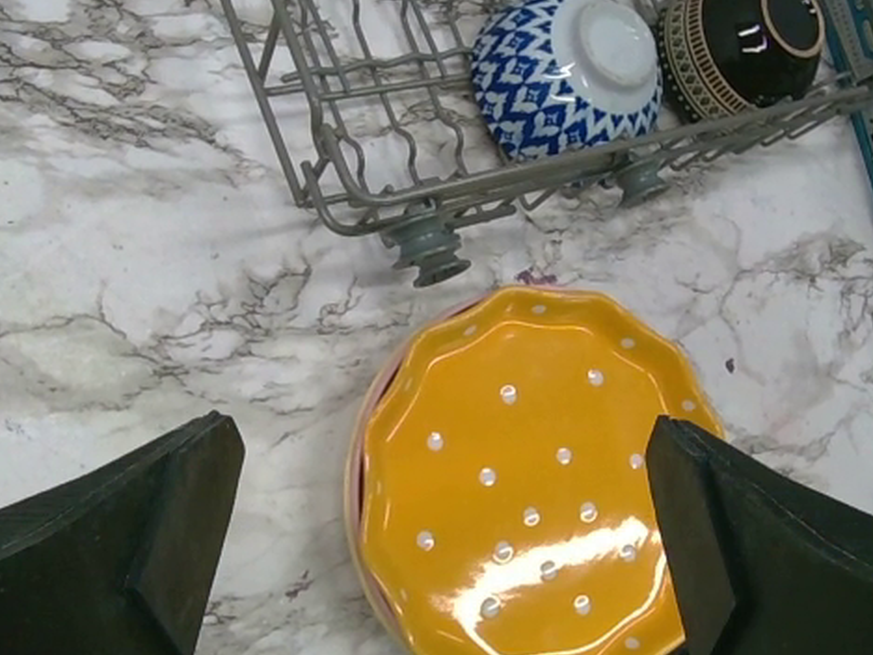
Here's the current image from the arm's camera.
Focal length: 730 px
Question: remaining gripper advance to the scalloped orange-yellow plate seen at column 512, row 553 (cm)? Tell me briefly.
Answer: Approx. 6.5 cm.

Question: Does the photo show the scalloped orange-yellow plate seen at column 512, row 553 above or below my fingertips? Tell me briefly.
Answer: In the photo, the scalloped orange-yellow plate seen at column 512, row 553 is below the fingertips.

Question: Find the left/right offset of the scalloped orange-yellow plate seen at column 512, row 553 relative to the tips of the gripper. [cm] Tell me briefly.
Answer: Something like 2.5 cm to the right.

